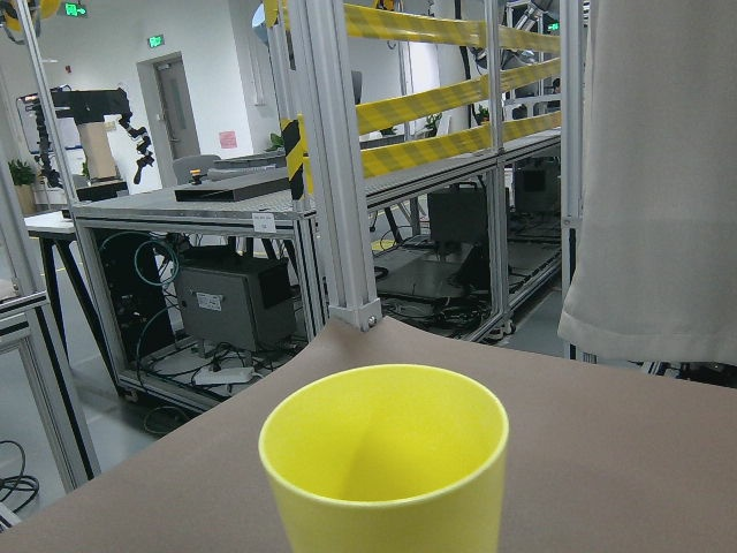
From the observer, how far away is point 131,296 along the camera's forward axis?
2179 mm

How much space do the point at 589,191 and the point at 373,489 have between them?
30.76 inches

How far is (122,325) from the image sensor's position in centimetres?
215.4

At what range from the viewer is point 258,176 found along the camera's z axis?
6.174 feet

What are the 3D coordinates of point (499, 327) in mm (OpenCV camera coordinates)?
(584, 219, 2390)

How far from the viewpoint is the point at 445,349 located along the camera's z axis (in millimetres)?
410

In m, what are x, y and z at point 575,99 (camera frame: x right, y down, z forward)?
(0.336, -0.292, 0.870)

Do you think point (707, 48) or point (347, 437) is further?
point (707, 48)

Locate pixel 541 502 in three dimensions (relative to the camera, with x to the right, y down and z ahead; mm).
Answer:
(82, 107, 254)

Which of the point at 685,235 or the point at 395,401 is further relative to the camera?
the point at 685,235

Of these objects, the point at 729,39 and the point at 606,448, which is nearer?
the point at 606,448

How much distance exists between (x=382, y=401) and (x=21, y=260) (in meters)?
0.767

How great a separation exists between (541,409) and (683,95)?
68.6cm

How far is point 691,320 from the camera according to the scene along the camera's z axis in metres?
0.866

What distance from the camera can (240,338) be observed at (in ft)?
6.562

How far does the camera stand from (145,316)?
7.343 ft

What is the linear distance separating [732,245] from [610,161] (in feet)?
0.723

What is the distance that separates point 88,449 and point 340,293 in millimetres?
680

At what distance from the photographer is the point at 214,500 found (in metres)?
0.280

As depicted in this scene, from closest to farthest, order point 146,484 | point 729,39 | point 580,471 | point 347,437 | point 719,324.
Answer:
point 347,437, point 580,471, point 146,484, point 729,39, point 719,324

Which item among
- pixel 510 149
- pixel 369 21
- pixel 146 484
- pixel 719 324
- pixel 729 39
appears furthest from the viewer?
pixel 510 149

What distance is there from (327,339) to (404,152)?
133.9 cm

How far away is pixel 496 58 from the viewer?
2044mm
